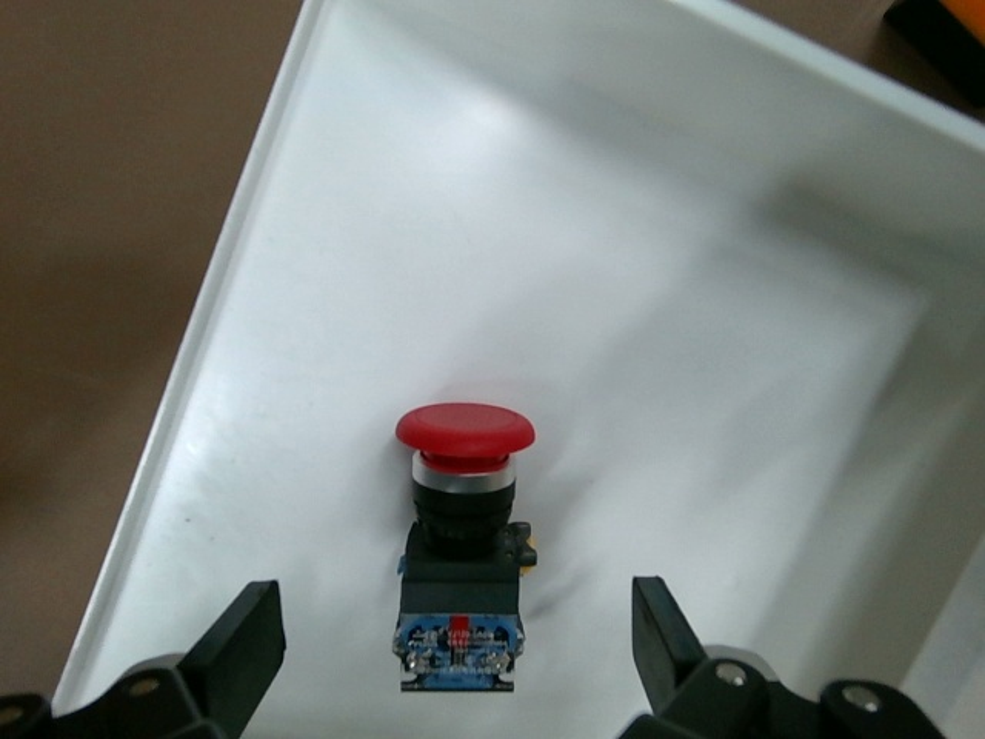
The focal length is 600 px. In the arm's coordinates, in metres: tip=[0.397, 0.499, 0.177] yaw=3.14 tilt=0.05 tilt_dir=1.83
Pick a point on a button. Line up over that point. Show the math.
Button: pixel (460, 541)
Where the gripper would land: (457, 577)
Error right in the image ≈ 0.002 m
Error up in the image ≈ 0.012 m
Image right, in the arm's axes = (cos(yaw), sin(yaw)) = (cos(3.14), sin(3.14)) = (-1.000, 0.002)
Image up, in the arm's axes = (-sin(yaw), cos(yaw)) = (-0.002, -1.000)
Move = error right × image right + error up × image up = 0.002 × (-1.000, 0.002) + 0.012 × (-0.002, -1.000) = (-0.002, -0.012) m
Target = tip + move = (0.397, 0.499) + (-0.002, -0.012) = (0.395, 0.487) m
Length of the move = √((-0.002)² + (-0.012)²) = 0.012 m
Lined up to begin with (within 0.02 m)? 0.012 < 0.02, so yes
